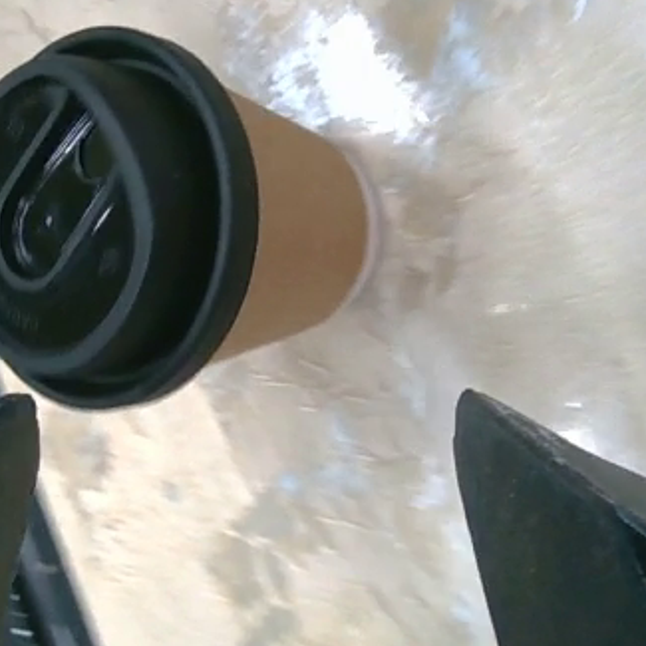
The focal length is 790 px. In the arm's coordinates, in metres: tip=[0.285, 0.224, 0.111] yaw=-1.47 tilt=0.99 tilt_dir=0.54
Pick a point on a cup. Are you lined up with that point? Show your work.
Cup: at (148, 229)
Going straight down, the gripper lands at: (431, 370)
Offset right in the image: about -0.018 m
Offset up in the image: about 0.035 m
Image right, in the arm's axes = (cos(yaw), sin(yaw)) = (cos(-1.47), sin(-1.47)) = (0.101, -0.995)
Image up, in the arm's axes = (-sin(yaw), cos(yaw)) = (0.995, 0.101)
Move = offset right * image right + offset up * image up = -0.018 * (0.101, -0.995) + 0.035 * (0.995, 0.101) = (0.033, 0.021) m
Target = tip + move = (0.285, 0.224) + (0.033, 0.021) = (0.318, 0.245) m
Distance to move = sqrt(0.033^2 + 0.021^2) = 0.039 m
Lined up (within 0.02 m)? 0.039 >= 0.02, so no
